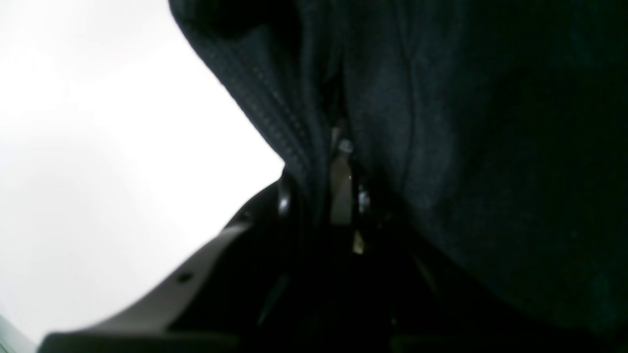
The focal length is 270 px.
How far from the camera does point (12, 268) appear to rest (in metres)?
0.277

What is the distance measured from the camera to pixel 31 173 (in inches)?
8.33

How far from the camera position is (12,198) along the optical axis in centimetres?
23.1

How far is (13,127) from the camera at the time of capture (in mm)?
199

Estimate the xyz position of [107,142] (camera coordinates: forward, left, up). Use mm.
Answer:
(177, 142, 24)

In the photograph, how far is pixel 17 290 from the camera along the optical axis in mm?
293

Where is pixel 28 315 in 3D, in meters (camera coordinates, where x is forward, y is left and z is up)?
(0.305, 0.343, -0.161)

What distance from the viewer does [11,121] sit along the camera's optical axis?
0.646ft

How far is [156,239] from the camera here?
0.192 m

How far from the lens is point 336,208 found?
94 mm

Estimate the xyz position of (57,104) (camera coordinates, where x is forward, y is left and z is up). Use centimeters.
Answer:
(18.0, 17.9, 5.2)

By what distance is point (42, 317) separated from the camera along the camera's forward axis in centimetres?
29.5
